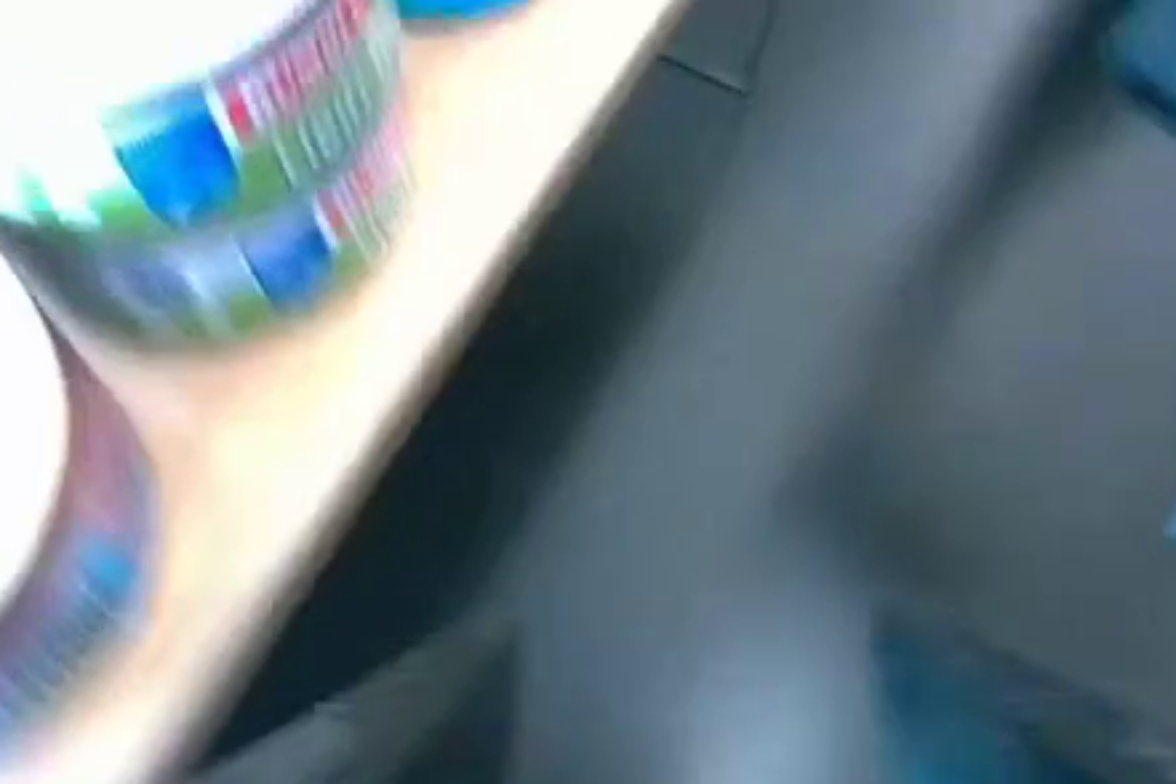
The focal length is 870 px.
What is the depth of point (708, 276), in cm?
35.6
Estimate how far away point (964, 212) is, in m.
0.381
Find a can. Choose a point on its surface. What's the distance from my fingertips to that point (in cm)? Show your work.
Where the fingertips would meet: at (701, 638), depth: about 11.0 cm
Can: at (201, 156), depth: about 12.3 cm
Ahead = object depth - fingertip depth = 12.3 - 11.0 = 1.3 cm
Right of the fingertips: about -7.1 cm
Down from the fingertips: about -6.7 cm
Straight-line distance = sqrt(ahead^2 + right^2 + down^2) = sqrt(1.3^2 + (-7.1)^2 + (-6.7)^2) = 9.8 cm
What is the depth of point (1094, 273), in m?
0.377
